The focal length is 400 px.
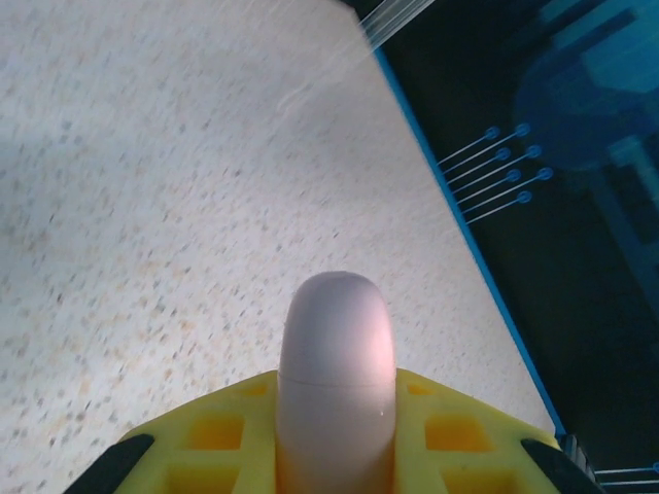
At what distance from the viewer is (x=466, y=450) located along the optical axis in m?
0.069

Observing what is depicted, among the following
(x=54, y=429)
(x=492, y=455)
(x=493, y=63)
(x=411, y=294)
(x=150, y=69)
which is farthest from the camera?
(x=493, y=63)

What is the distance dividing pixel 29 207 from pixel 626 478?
2.564 feet

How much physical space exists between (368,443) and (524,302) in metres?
0.640

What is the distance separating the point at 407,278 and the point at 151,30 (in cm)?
30.7

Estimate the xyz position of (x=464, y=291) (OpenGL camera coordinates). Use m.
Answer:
(0.174, -0.058, -0.515)

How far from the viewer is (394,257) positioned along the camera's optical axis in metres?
0.410

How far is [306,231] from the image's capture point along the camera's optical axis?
1.045ft

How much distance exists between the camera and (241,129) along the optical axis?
30.9 centimetres

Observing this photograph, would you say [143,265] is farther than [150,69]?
No

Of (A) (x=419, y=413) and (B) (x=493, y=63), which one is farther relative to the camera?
(B) (x=493, y=63)

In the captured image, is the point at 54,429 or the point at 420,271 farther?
the point at 420,271

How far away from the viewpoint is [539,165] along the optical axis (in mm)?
586

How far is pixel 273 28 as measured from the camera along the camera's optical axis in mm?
414

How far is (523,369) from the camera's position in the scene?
0.561 metres

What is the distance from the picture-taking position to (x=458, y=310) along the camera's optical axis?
1.563 ft

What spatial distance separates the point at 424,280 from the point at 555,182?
0.292m

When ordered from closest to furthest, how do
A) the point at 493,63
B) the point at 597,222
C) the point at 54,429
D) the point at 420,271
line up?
1. the point at 54,429
2. the point at 420,271
3. the point at 597,222
4. the point at 493,63

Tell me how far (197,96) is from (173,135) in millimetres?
49

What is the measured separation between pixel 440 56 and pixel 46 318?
65.3 centimetres

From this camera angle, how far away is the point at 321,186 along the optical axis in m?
0.362

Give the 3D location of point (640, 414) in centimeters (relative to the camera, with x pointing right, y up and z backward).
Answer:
(44.0, -23.7, -56.0)

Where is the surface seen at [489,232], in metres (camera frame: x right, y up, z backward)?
(0.256, 0.023, -0.638)
